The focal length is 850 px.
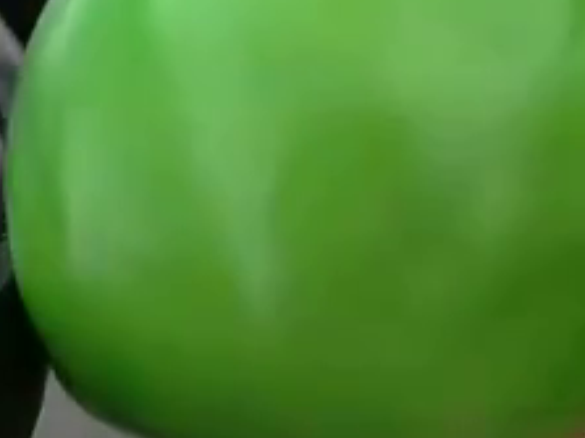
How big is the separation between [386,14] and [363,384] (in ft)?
0.107

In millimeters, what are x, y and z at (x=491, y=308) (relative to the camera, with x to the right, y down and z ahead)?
(18, 8, 77)

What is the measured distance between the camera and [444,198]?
0.240 ft

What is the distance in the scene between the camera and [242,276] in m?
0.075

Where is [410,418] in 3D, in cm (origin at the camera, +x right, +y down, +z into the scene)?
(1.1, 1.8, 7.9)

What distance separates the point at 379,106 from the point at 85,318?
0.035 metres

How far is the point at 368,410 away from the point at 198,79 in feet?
0.109

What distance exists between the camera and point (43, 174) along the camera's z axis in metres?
0.082

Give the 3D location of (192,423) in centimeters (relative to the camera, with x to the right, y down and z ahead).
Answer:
(-1.0, 1.9, 8.3)

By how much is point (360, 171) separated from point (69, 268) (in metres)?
0.030

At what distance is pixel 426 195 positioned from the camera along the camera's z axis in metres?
0.073

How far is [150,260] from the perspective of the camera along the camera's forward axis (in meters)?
0.078

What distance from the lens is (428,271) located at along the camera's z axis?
75 millimetres

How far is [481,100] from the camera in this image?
72 millimetres

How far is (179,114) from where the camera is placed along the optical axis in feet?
0.245

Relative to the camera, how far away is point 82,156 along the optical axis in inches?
3.09

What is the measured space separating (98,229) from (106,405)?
20 millimetres
